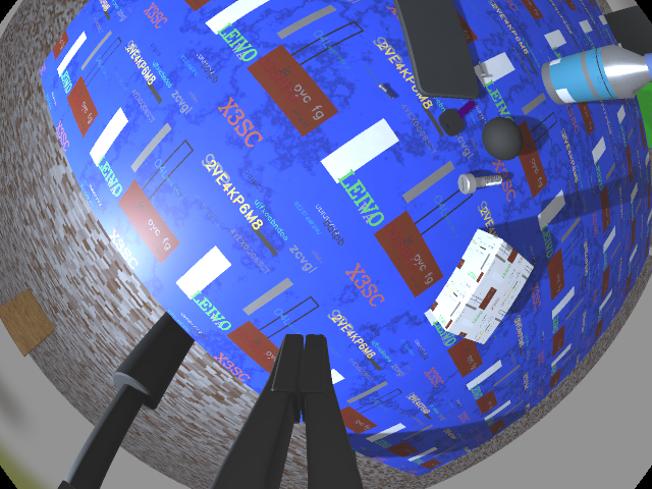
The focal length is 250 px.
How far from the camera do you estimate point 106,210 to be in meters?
0.195

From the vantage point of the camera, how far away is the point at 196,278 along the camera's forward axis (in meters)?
0.223

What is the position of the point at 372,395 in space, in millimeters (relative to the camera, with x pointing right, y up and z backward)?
(63, -205, -285)

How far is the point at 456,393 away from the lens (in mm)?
303

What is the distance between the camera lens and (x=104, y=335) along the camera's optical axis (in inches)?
44.22

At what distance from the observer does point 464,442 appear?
379 mm

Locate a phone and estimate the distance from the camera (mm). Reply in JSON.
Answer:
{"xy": [437, 49], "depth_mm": 161}

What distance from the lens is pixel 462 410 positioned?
32.3 centimetres

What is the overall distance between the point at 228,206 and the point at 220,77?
0.120m

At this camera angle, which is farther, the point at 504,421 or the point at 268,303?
the point at 504,421

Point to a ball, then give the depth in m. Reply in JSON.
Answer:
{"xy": [502, 139], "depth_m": 0.161}

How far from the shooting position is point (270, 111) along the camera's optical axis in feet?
0.599

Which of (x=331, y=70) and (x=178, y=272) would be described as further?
(x=178, y=272)

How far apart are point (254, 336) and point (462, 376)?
300 mm

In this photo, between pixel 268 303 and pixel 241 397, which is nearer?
pixel 268 303

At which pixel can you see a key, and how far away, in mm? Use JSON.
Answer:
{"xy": [454, 118], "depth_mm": 187}

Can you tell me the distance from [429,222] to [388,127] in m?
0.095

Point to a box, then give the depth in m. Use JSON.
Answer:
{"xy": [481, 287], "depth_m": 0.194}

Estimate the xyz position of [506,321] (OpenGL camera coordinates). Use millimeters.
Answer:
(252, -107, -265)

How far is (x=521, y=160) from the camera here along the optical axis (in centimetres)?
20.2

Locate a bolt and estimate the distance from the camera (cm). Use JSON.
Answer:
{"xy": [472, 182], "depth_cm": 19.0}

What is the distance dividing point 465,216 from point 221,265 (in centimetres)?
24.5
